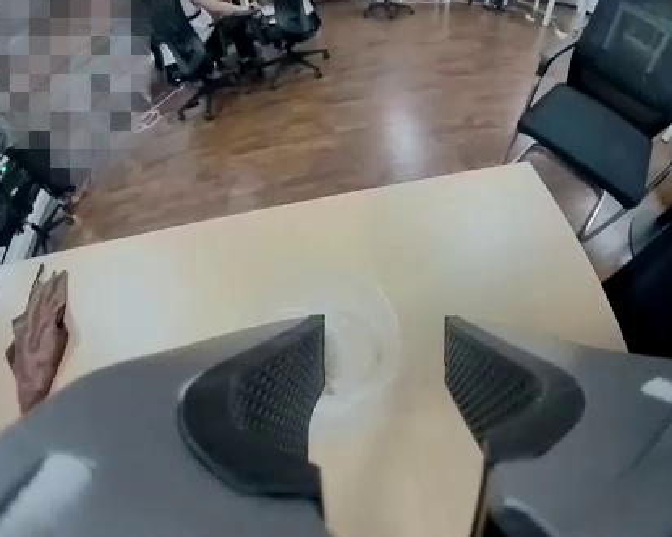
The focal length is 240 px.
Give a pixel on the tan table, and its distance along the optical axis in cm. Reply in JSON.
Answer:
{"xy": [233, 267], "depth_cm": 19.8}

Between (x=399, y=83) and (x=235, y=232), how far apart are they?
1.819 metres

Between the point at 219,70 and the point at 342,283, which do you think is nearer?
the point at 342,283

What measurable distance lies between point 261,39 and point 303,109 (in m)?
0.655

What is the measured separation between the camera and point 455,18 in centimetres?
175.8

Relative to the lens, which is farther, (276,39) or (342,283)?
(276,39)

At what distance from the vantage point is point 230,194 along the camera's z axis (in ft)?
4.103

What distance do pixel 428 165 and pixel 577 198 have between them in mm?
806

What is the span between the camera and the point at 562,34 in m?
1.397

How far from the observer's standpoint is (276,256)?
0.194 metres

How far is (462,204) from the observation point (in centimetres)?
17.6

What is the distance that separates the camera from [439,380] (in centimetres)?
14.2

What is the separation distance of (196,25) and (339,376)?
220.7cm

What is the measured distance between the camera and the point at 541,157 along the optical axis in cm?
93.9

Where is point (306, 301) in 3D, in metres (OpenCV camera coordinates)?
(-0.020, 0.023, 0.177)

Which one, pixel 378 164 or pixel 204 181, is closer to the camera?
pixel 378 164

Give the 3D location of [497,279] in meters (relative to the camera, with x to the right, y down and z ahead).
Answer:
(0.112, 0.012, 0.152)

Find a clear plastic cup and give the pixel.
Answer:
[355, 340]

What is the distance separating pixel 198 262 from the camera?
0.207m
